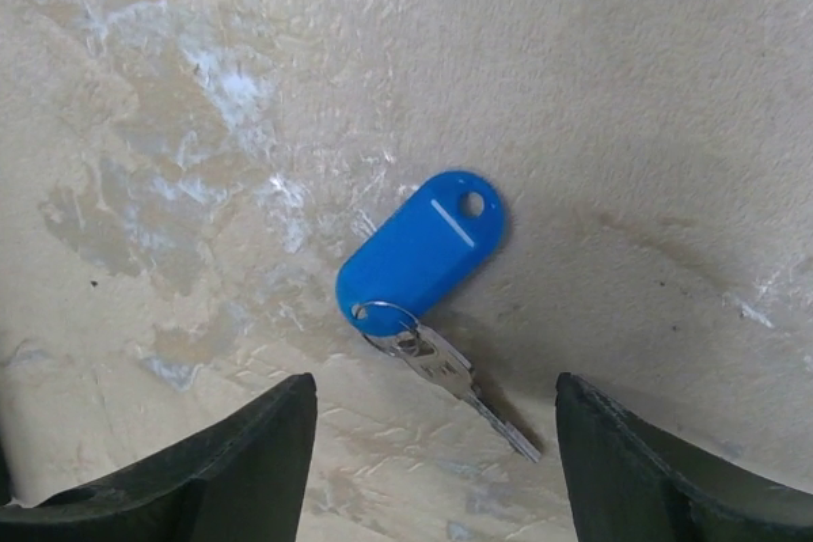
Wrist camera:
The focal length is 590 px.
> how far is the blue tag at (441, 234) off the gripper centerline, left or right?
Right 0.3 cm.
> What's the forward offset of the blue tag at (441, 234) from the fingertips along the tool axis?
2.5 cm.
